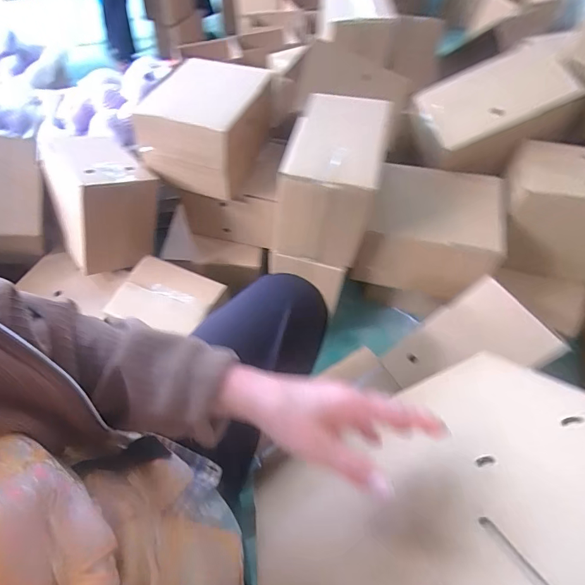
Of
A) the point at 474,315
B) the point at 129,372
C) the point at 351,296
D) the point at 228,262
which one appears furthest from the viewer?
the point at 351,296

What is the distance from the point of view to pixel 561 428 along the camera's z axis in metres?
0.39

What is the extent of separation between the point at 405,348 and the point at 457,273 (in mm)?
188

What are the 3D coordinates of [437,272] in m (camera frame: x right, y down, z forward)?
(0.281, -0.038, 0.849)

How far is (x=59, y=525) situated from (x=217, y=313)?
0.42 meters

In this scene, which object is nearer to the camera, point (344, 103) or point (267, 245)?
point (344, 103)

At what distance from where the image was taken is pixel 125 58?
6.370 ft

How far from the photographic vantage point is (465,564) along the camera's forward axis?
0.29 meters

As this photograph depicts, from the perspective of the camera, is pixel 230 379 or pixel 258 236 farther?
pixel 258 236

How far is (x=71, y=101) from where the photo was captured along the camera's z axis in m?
1.12

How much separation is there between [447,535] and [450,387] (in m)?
0.22

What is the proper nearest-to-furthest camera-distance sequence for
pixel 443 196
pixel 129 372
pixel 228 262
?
pixel 129 372, pixel 443 196, pixel 228 262

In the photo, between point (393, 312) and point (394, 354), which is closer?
point (394, 354)

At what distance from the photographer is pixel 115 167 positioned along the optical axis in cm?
77.6

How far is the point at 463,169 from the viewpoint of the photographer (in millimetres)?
912

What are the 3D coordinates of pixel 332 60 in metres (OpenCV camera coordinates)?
(0.079, -0.520, 0.924)

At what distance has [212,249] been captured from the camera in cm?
98.0

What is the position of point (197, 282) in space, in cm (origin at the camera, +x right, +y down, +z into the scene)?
(-20.3, -2.1, 79.7)

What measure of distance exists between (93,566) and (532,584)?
10.47 inches

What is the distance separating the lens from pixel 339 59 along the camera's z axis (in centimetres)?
92.0

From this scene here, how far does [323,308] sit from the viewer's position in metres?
0.62

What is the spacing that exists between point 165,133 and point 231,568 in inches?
28.04

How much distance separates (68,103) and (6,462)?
1221 mm
